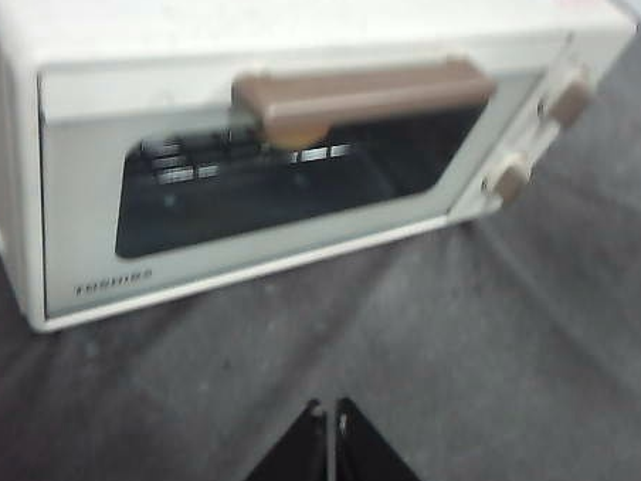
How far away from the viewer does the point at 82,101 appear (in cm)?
24.3

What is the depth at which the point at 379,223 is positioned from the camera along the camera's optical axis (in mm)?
471

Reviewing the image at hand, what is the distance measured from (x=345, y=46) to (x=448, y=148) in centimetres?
17.6

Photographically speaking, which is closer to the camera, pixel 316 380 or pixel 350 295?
pixel 316 380

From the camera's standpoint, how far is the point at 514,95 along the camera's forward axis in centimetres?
39.9

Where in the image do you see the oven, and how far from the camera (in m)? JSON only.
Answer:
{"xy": [267, 109], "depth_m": 0.263}

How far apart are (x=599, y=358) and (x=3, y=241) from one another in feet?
1.376

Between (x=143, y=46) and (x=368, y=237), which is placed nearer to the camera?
(x=143, y=46)

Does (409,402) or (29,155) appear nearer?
(29,155)

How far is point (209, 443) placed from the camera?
14.11 inches

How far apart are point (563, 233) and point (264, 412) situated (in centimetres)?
34.0

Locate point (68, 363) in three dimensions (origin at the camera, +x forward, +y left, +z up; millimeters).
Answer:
(364, 142, -70)

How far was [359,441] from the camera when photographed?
0.322ft

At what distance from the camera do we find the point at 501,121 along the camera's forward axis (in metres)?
0.424

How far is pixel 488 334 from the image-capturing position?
474 millimetres

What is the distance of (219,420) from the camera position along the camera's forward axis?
369 mm

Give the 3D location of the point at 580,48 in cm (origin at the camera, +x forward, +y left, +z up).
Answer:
(38.7, -15.5, 11.4)

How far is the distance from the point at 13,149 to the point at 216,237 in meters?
0.135
